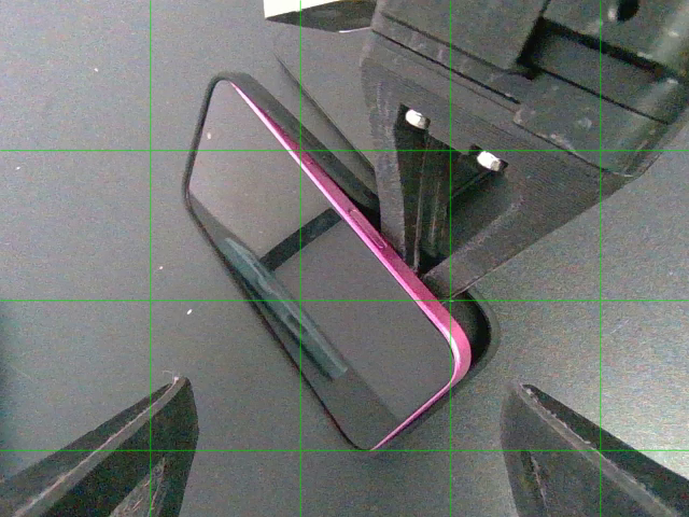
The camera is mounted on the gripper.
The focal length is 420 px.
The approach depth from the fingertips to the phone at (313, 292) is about 6.3 cm.
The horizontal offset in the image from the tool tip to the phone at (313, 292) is 1.3 cm left.
